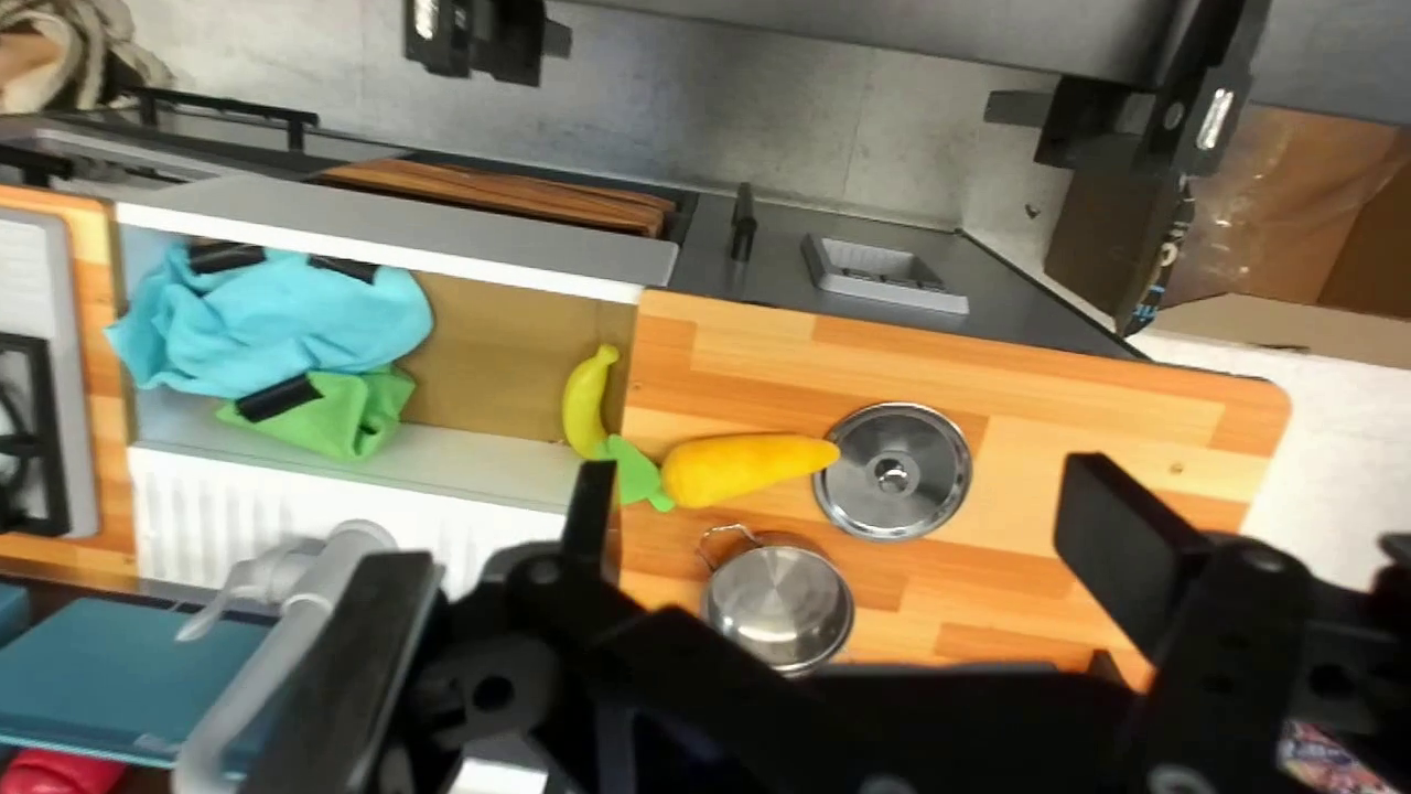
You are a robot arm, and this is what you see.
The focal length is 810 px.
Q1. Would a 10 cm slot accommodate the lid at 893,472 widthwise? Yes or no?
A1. Yes.

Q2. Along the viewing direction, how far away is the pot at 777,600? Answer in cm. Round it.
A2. 54

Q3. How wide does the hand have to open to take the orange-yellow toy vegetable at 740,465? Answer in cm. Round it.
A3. 3

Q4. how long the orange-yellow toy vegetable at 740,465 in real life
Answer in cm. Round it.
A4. 11

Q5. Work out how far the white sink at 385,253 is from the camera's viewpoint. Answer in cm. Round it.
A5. 54

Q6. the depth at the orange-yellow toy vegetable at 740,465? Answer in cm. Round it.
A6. 49

